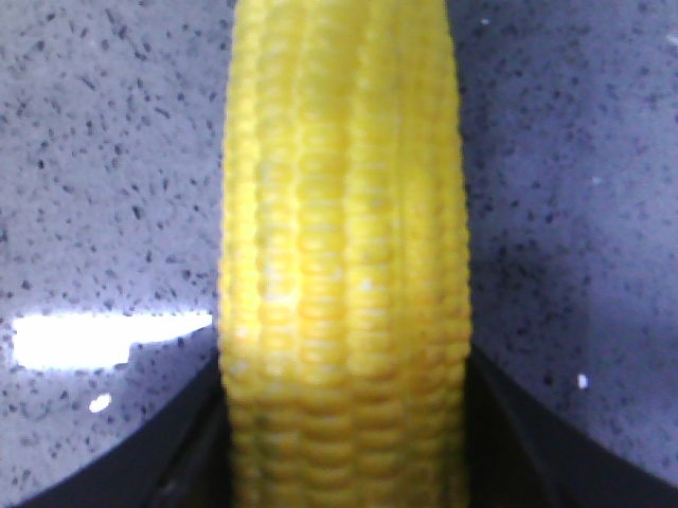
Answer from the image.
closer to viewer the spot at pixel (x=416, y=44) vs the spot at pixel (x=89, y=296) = the spot at pixel (x=416, y=44)
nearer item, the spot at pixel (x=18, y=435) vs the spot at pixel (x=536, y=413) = the spot at pixel (x=536, y=413)
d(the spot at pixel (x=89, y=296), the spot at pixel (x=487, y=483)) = 10 centimetres
